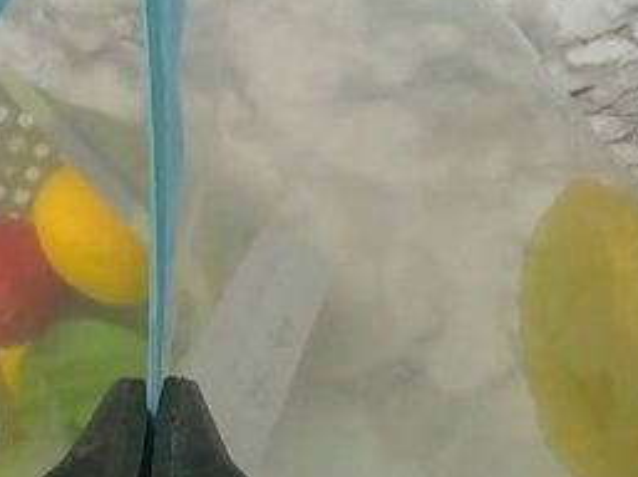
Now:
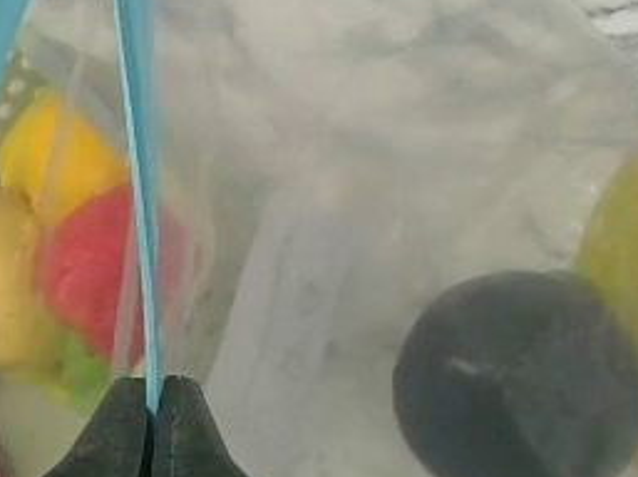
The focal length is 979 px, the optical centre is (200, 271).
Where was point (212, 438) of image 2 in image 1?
on the gripper
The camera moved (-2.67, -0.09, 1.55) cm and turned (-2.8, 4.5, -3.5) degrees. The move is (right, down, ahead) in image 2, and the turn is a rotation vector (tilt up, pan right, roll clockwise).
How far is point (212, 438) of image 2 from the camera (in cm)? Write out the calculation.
Match in image 1: it moves with the camera, so can't triangulate
Depth ≈ 11.9 cm
